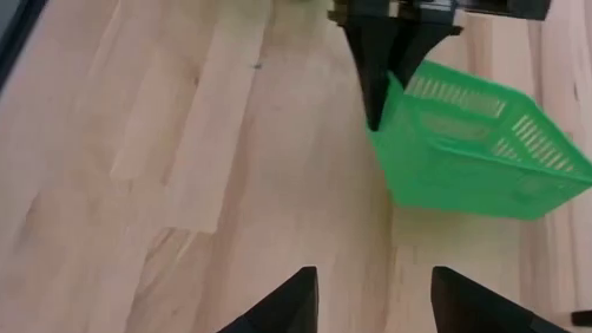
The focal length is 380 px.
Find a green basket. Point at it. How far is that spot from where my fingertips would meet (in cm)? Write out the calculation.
Where the fingertips would meet: at (381, 280), depth ≈ 10.9 cm
Green basket: at (479, 157), depth ≈ 22.2 cm
Ahead = object depth − fingertip depth = 22.2 − 10.9 = 11.3 cm
Right of the fingertips ≈ 6.8 cm
Down from the fingertips ≈ -5.2 cm
Distance = √(ahead² + right² + down²) = √(11.3² + 6.8² + (-5.2)²) = 14.2 cm
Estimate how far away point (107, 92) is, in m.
0.322
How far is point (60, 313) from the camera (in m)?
0.262
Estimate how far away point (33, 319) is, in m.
0.258
